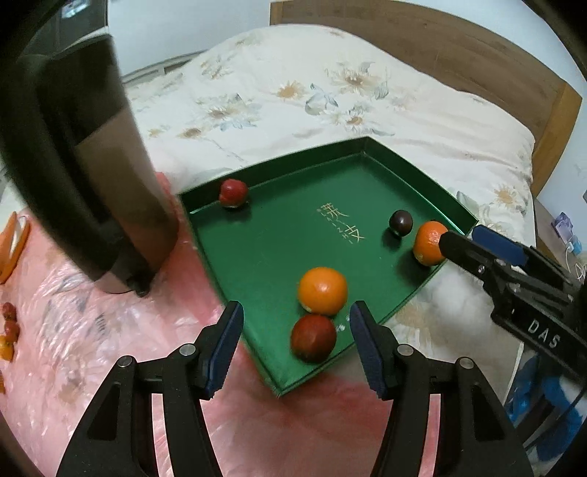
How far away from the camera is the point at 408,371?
0.198ft

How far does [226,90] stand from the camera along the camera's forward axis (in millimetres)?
507

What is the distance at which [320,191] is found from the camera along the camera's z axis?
27.3 centimetres

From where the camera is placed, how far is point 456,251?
119 mm

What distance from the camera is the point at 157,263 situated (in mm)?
200

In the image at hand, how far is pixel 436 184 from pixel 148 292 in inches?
14.59

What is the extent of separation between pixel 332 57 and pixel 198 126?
469mm

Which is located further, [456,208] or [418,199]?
[418,199]

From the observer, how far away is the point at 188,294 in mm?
180

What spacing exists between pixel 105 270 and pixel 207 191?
0.16 meters

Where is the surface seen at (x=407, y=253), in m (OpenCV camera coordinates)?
(0.121, 0.006, 0.222)

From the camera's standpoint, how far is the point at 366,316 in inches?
3.79

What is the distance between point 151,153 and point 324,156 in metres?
0.30

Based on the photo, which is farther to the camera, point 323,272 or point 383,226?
point 383,226

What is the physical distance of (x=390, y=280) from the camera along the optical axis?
0.20m

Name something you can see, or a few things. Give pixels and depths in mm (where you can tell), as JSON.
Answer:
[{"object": "green tray", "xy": [257, 257], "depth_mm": 211}, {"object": "dark red fruit", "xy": [314, 338], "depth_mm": 142}, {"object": "orange", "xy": [323, 291], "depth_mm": 156}, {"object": "tall dark appliance", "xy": [84, 176]}, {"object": "dark plum", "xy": [401, 222], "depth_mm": 214}]

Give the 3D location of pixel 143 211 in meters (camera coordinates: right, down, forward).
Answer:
(-0.142, -0.034, 0.175)

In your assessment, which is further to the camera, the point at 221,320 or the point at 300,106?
the point at 300,106
